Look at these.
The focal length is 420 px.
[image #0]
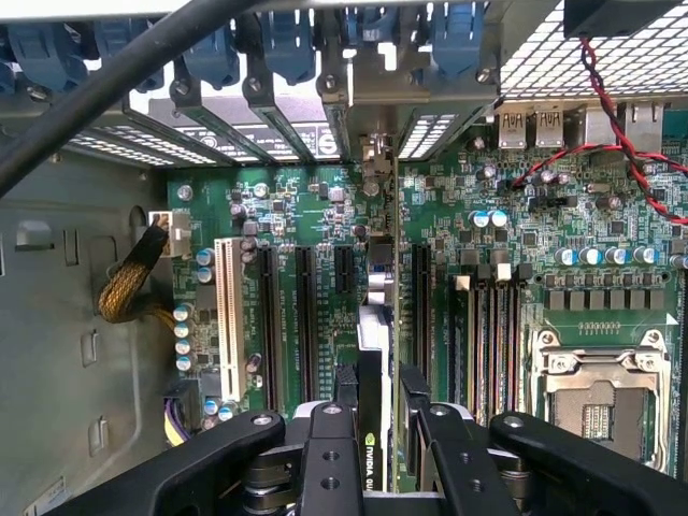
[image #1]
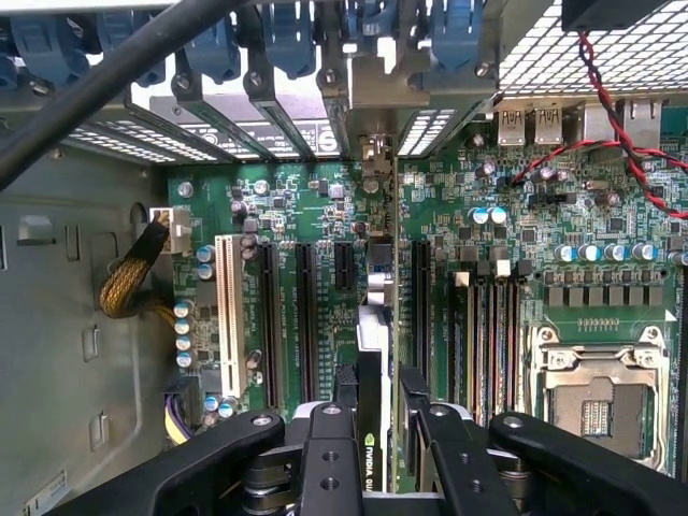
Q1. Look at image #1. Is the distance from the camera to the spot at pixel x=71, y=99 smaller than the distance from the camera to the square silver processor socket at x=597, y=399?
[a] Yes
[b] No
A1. a

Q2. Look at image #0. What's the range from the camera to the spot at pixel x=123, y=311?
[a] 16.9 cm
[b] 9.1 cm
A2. a

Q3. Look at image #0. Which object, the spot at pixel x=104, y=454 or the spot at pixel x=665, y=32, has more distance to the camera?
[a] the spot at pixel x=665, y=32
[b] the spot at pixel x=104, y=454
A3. b

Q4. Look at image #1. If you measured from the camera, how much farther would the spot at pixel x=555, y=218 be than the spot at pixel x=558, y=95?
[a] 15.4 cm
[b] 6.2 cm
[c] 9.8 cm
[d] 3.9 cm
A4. d

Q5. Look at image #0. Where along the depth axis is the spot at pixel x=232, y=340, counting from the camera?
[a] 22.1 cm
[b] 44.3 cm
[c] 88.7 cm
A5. a

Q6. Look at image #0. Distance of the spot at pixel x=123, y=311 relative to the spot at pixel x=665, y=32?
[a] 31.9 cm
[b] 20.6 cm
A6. b

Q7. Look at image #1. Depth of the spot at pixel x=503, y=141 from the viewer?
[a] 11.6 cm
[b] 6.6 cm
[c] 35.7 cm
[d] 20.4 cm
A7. d

